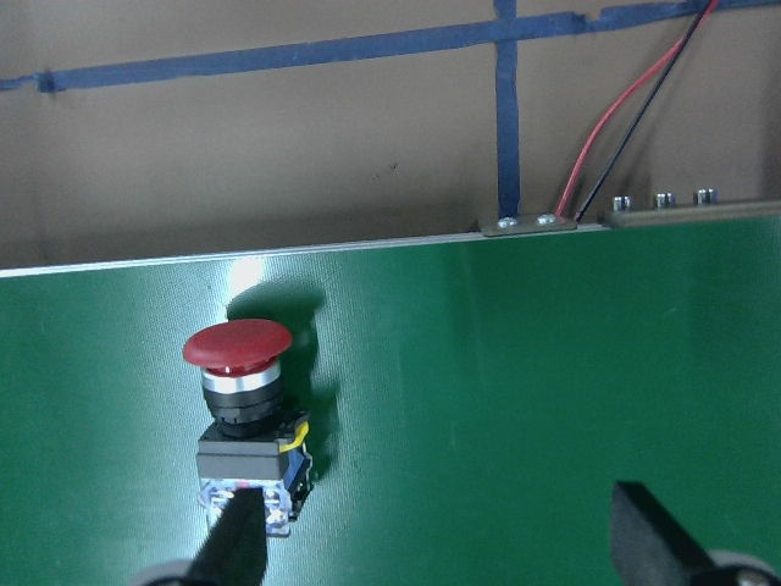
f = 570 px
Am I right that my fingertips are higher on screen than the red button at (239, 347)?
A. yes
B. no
B
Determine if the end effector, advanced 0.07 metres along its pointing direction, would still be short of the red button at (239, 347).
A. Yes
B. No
B
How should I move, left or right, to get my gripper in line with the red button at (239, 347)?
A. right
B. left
B
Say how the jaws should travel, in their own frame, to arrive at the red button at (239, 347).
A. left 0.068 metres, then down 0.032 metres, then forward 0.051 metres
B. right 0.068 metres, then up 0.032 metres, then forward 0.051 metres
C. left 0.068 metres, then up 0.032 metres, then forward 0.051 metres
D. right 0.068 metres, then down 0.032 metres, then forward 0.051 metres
C
